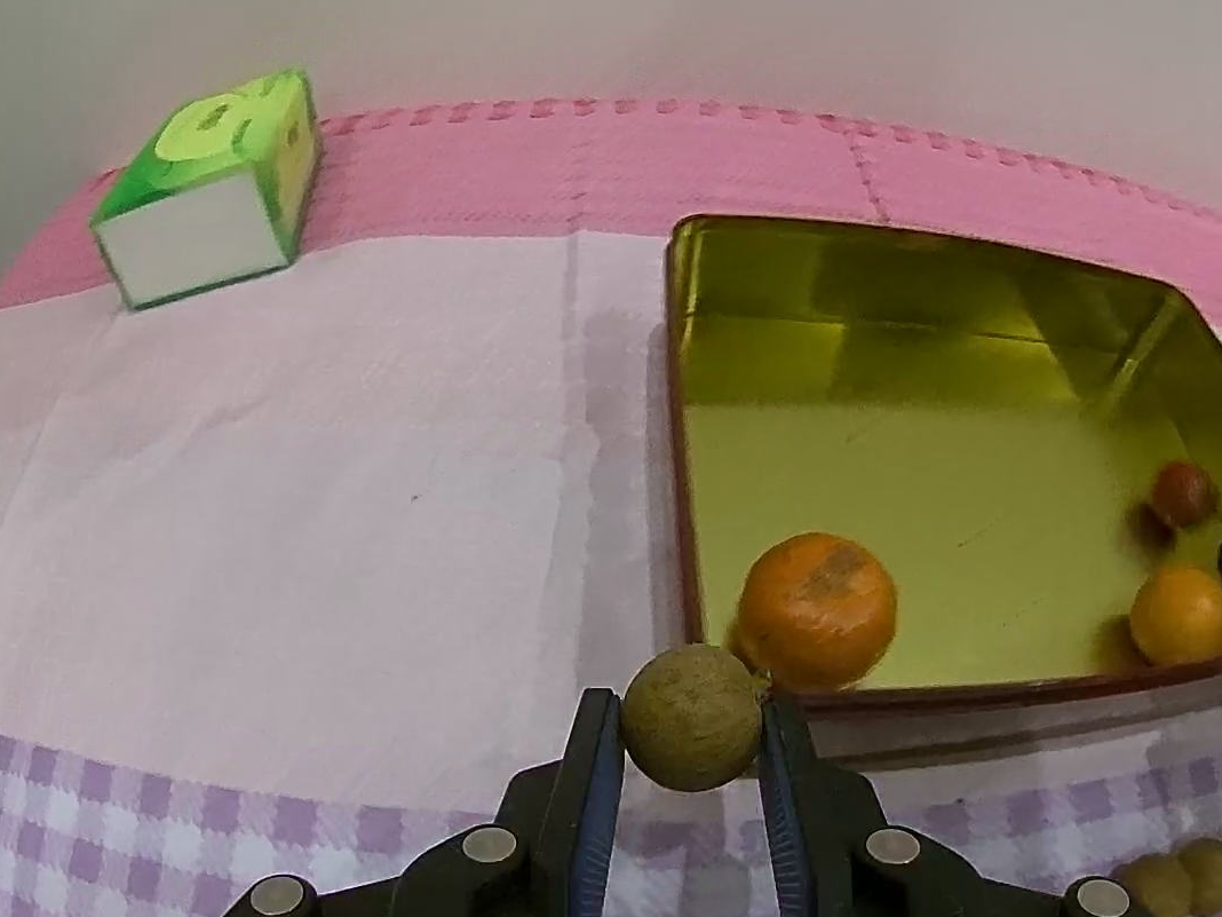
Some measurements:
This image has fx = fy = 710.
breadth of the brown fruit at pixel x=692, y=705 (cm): 2.3
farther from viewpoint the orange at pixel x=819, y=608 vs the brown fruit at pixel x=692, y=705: orange
